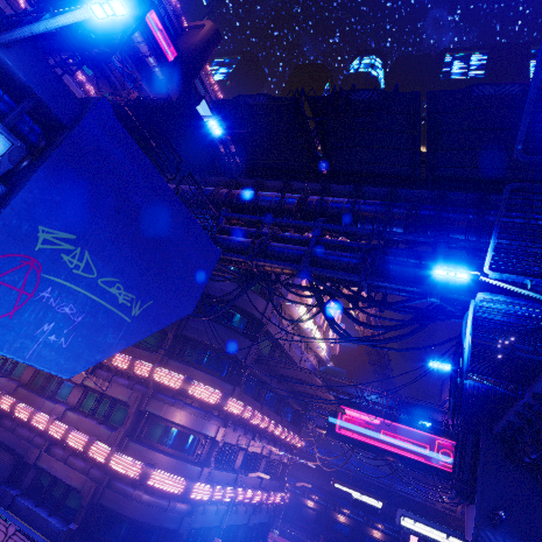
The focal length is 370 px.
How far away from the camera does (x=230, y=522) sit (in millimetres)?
27322

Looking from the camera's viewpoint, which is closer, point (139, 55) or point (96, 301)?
point (96, 301)

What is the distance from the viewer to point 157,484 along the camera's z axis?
2062 cm

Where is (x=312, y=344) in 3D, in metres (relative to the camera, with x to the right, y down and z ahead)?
(3.87, 6.51, 34.36)

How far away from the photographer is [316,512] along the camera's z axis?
5910 centimetres

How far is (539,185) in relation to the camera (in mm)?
5565

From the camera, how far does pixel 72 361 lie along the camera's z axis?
10055mm

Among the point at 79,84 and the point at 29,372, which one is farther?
the point at 79,84

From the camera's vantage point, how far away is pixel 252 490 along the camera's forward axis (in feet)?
91.9

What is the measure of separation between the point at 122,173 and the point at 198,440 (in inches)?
718

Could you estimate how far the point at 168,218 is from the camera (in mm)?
12150

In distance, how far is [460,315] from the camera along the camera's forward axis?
1312 cm

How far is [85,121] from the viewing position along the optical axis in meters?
9.04

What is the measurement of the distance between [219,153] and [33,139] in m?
10.8

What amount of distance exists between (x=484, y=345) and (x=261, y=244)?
939cm

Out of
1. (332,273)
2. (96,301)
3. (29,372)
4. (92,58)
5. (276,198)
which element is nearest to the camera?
(96,301)

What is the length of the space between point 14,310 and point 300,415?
33.3 m

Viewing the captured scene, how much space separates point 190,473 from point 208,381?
4897 millimetres

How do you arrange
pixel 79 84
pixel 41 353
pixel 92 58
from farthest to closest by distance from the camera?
pixel 79 84 → pixel 92 58 → pixel 41 353

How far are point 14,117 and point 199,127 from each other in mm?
10387

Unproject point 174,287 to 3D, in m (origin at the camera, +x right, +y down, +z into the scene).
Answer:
(-3.29, 0.50, 13.00)

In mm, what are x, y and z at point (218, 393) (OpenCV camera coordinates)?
(-3067, 7147, 22910)

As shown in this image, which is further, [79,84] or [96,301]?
[79,84]
